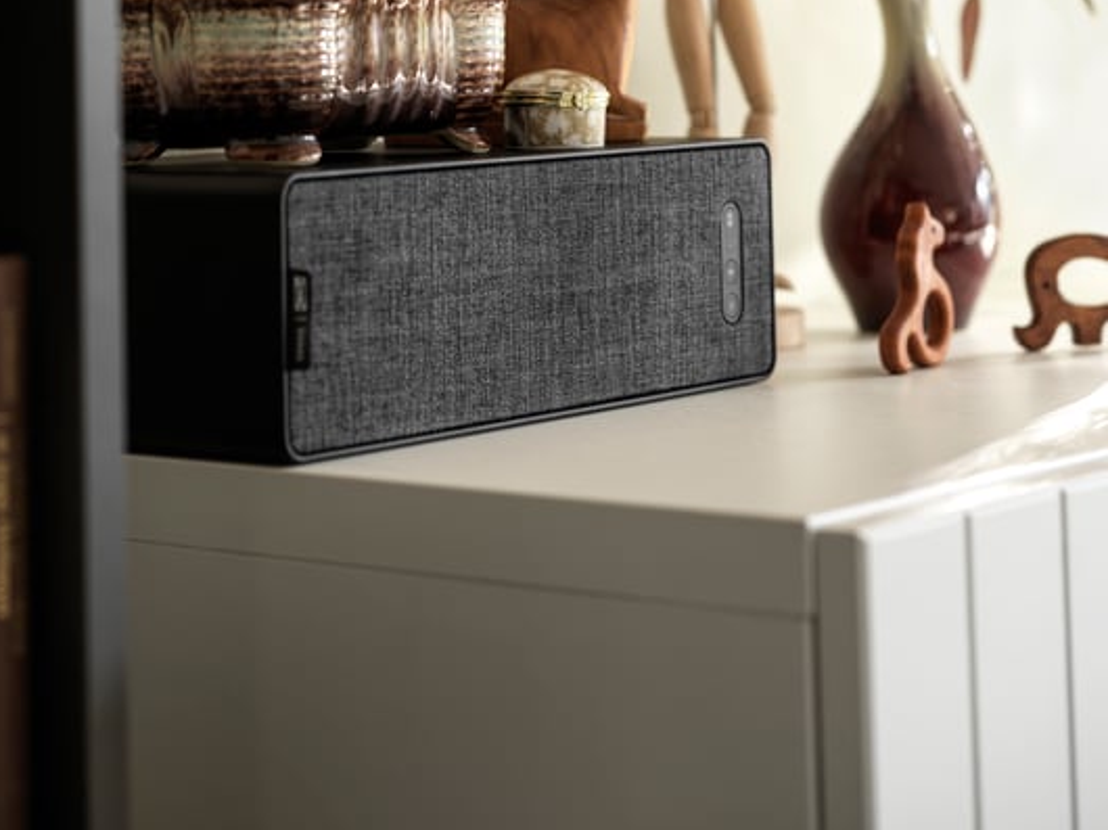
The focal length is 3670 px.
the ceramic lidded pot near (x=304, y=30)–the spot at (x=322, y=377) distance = 0.14 meters
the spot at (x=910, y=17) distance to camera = 1.75 meters
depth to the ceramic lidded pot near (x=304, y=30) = 1.42 meters
